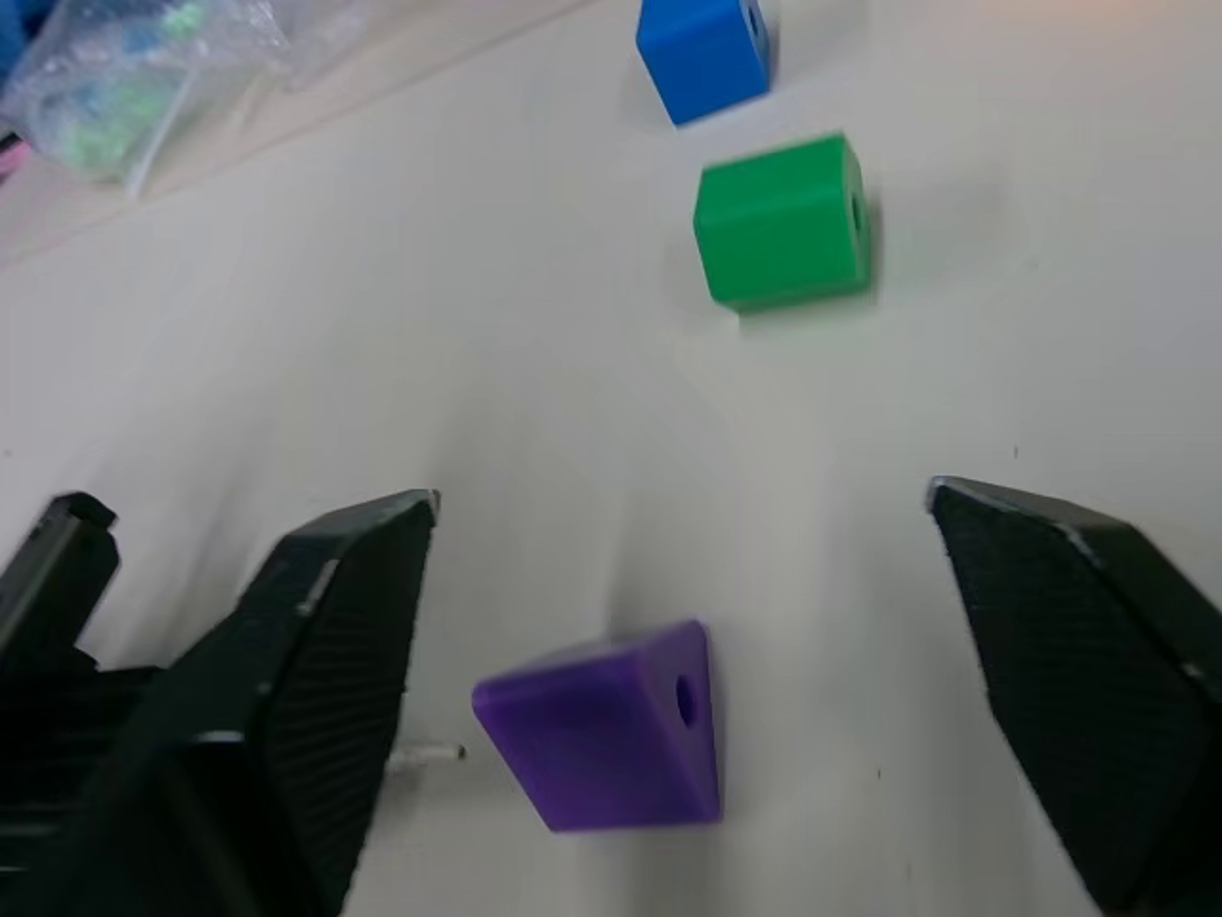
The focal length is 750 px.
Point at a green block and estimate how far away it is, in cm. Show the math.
Position in the image: (783, 218)
Edges: (697, 242), (868, 209)
Size in pixels = √((868 − 697)² + (242 − 209)²) = 174 px
True size ≈ 3.7 cm
Distance from the camera = focal length × true size / size in pixels = 750 × 3.7 / 174 = 15.9 cm
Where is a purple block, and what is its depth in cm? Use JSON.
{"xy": [600, 726], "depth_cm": 11.2}
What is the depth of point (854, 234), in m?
0.15
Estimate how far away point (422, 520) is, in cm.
9.9
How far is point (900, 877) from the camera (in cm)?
10.3
